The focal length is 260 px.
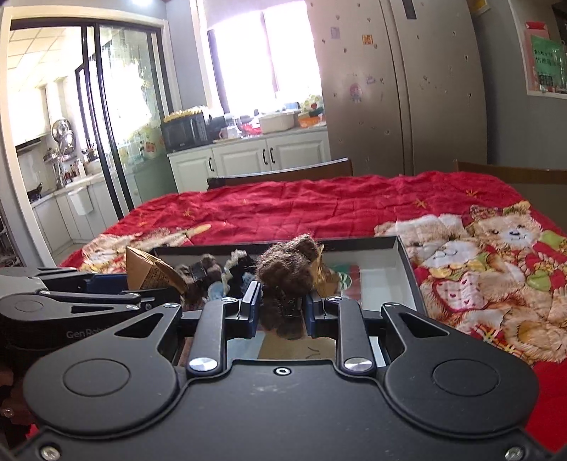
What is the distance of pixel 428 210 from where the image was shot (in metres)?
0.379

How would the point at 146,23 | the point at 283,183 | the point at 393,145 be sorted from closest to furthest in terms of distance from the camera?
the point at 283,183 → the point at 393,145 → the point at 146,23

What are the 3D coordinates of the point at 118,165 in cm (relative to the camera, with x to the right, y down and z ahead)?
(-123.0, -44.0, 169.2)

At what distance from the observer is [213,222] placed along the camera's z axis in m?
0.496

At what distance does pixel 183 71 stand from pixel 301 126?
4.361 feet

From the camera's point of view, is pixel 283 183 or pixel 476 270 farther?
pixel 283 183

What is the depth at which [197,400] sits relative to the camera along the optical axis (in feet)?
0.142

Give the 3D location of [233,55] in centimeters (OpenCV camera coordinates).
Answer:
(-44.6, -153.7, 204.3)

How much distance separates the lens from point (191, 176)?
2101mm

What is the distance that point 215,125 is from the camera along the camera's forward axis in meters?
2.017

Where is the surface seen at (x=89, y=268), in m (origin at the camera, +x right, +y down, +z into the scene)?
(-0.359, 0.085, 0.394)

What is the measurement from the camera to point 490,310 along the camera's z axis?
0.584 feet

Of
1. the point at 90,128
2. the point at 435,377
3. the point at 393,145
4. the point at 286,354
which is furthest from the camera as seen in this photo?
the point at 90,128

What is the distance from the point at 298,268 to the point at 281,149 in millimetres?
1774

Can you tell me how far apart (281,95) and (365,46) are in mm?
1121

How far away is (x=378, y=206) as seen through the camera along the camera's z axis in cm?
43.6

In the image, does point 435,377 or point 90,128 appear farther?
point 90,128

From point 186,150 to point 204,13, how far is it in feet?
4.755

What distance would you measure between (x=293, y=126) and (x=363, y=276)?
1.770 meters

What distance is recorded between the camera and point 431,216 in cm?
34.9

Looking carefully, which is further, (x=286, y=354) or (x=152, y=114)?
(x=152, y=114)

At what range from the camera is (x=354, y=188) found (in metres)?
0.520

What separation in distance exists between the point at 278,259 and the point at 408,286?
147 mm
